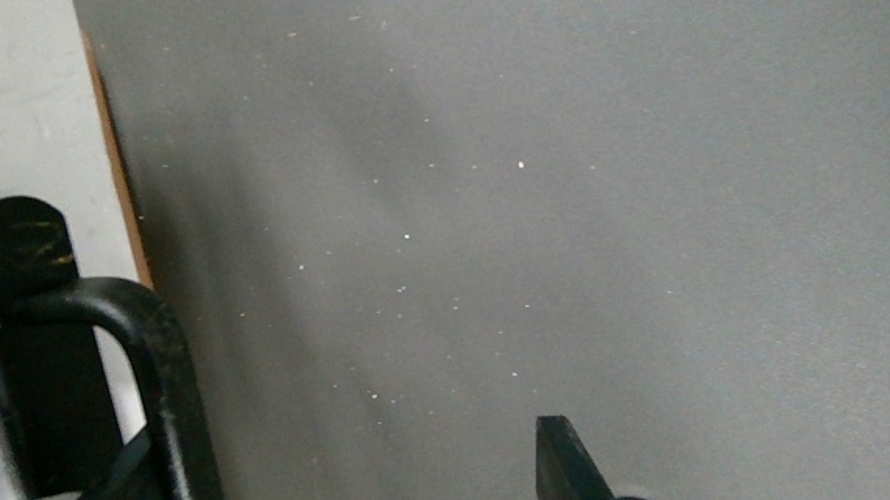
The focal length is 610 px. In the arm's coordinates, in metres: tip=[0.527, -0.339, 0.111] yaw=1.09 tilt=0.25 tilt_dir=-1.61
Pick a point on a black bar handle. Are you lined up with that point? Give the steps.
Black bar handle: pixel (170, 394)
Spot straight below the gripper: (436, 314)
Offset right in the image ≈ -0.034 m
Offset up in the image ≈ 0.031 m (as if seen from straight overhead; perspective puts the point's pixel below the landing spot)
Image right, in the arm's axes = (cos(yaw), sin(yaw)) = (cos(1.09), sin(1.09)) = (0.462, 0.887)
Image up, in the arm's axes = (-sin(yaw), cos(yaw)) = (-0.887, 0.462)
Move = offset right × image right + offset up × image up = -0.034 × (0.462, 0.887) + 0.031 × (-0.887, 0.462) = (-0.043, -0.016) m
New position = tip + move = (0.527, -0.339) + (-0.043, -0.016) = (0.484, -0.355) m
Length of the move = √((-0.043)² + (-0.016)²) = 0.046 m
Lined up (within 0.02 m)? 0.046 ≥ 0.02, so no
